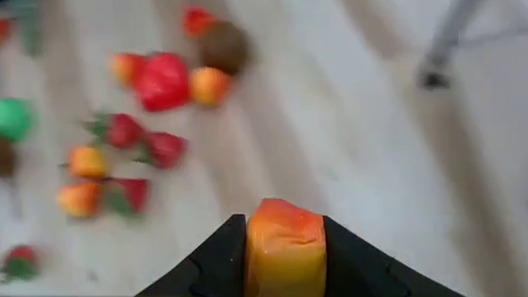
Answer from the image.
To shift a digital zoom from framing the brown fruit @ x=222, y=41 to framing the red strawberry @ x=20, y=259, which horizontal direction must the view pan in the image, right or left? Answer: left
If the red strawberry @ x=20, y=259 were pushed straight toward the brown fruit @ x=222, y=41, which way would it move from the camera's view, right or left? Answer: right
